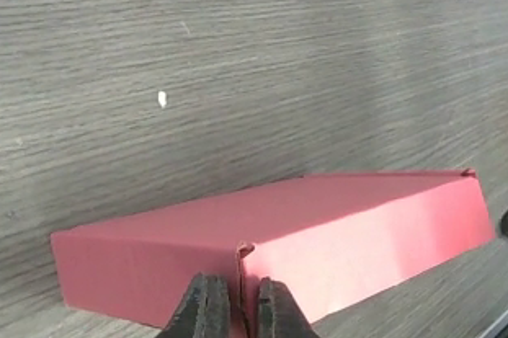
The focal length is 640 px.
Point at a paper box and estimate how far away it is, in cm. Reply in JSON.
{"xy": [342, 237], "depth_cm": 17.5}
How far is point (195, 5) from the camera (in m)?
0.24
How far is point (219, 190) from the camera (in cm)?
25.1
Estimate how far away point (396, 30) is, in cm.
34.5
